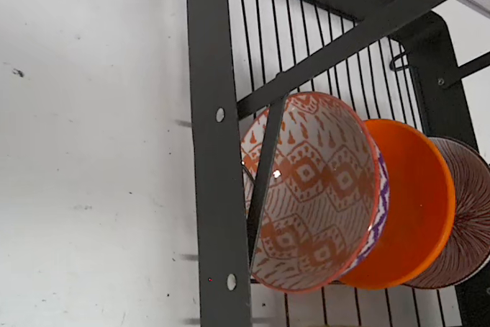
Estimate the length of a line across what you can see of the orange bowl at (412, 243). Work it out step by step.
Actual size ≈ 9.9 cm
Edge pixels: (391, 285), (416, 130)
Apparent size = sqrt((416 - 391)^2 + (285 - 130)^2) = 157 px
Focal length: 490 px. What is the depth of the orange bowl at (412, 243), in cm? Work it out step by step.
Distance from the camera = focal length * actual size / apparent size = 490 * 9.9 / 157 = 30.9 cm
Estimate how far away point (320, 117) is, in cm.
31.9
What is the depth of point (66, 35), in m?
0.324
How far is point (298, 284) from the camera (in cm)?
29.1
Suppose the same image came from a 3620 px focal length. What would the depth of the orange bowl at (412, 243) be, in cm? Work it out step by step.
Distance from the camera = focal length * actual size / apparent size = 3620 * 9.9 / 157 = 228.3 cm
